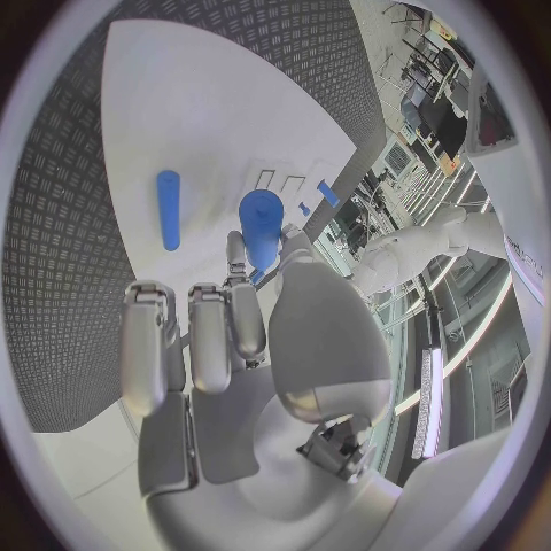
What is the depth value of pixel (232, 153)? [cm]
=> The camera is 10.6 centimeters from pixel (232, 153).
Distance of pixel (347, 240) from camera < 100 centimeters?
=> no
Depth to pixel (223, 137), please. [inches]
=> Estimated at 3.6 inches.
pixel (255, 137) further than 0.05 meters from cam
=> yes
